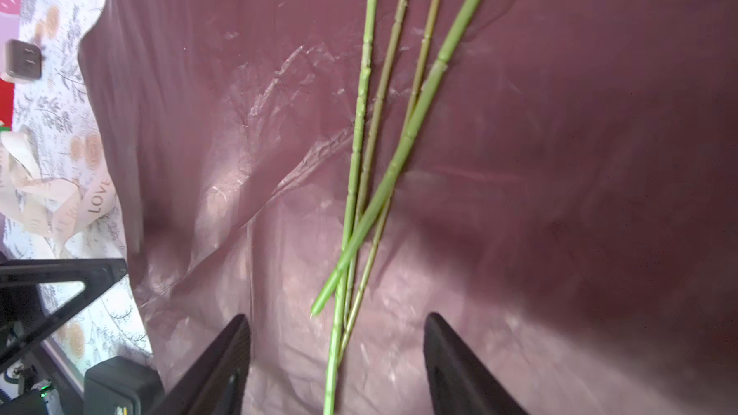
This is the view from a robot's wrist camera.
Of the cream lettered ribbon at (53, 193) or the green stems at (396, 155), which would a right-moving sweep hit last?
the green stems
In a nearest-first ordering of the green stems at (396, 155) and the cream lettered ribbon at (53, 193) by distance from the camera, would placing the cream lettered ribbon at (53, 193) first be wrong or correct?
wrong
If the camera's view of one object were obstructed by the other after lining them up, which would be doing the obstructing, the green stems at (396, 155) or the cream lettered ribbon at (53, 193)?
the green stems
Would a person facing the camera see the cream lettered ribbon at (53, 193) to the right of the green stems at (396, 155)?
yes
